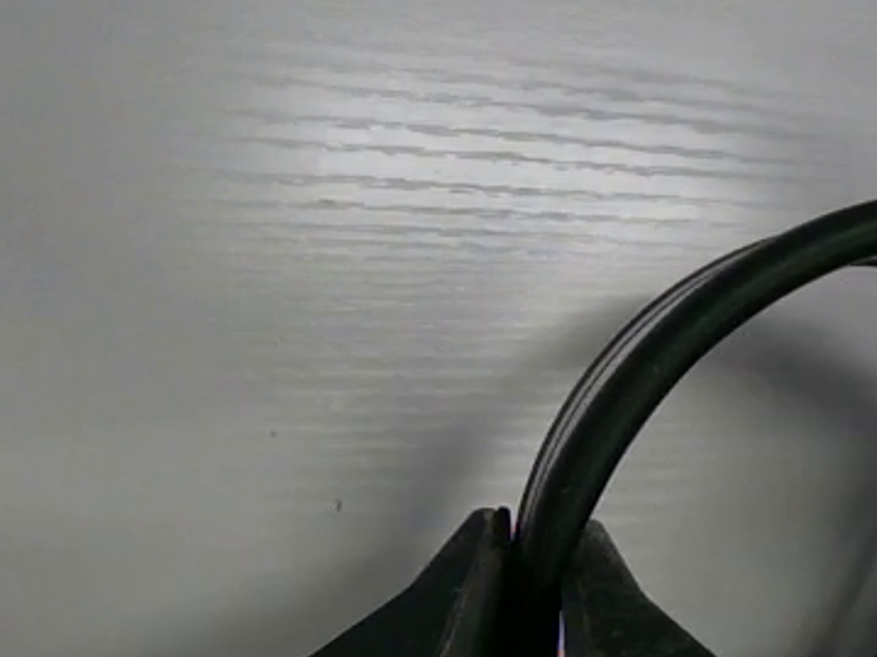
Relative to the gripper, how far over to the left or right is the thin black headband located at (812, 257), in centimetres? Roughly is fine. Relative to the jaws, the side-to-side position of the thin black headband located at (812, 257) is 4 cm to the right.
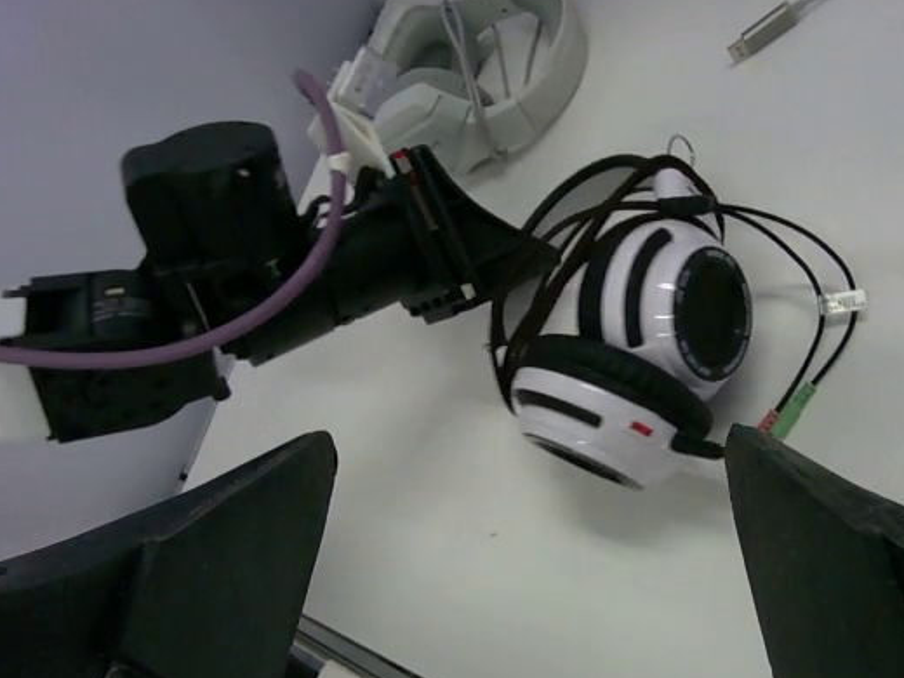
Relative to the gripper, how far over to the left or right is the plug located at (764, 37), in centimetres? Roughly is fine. Relative to the jaws, the side-to-side position of the plug located at (764, 37) is 15 cm to the right.
